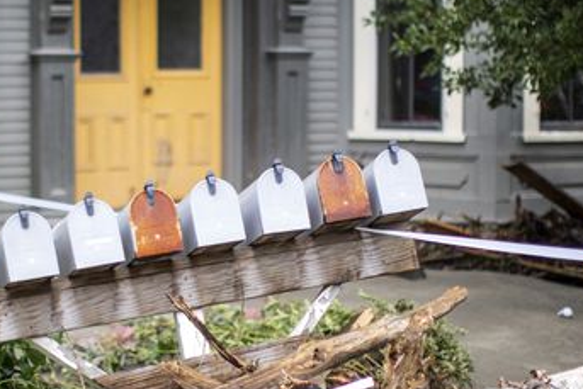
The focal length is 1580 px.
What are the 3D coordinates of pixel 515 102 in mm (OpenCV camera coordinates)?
(1905, -781, 13606)

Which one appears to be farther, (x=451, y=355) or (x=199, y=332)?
(x=451, y=355)

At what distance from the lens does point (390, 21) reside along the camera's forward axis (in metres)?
12.4

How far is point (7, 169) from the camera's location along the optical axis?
42.5ft

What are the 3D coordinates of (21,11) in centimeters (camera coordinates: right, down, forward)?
(-222, -151, 1290)

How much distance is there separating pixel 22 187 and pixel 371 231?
6.38 metres

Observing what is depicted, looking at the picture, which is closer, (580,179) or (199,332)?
(199,332)

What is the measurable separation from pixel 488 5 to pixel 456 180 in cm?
300

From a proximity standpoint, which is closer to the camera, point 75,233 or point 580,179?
point 75,233

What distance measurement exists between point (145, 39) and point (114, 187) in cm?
133

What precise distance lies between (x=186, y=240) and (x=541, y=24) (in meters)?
4.88

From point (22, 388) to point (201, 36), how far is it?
7.28m

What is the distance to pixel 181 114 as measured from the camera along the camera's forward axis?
13942mm

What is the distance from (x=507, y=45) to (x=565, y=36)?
0.81 meters

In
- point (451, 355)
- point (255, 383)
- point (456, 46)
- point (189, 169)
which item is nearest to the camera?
point (255, 383)

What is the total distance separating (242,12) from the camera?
14154 millimetres

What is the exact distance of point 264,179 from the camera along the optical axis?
22.5ft

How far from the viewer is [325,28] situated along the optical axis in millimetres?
14409

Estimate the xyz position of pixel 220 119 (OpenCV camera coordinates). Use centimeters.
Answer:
(-64, -67, 1415)

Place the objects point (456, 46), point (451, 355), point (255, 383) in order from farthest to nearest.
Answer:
point (456, 46) → point (451, 355) → point (255, 383)

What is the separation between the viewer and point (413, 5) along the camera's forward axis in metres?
12.0

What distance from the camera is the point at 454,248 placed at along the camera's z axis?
13383 millimetres

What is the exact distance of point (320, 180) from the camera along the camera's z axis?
703cm
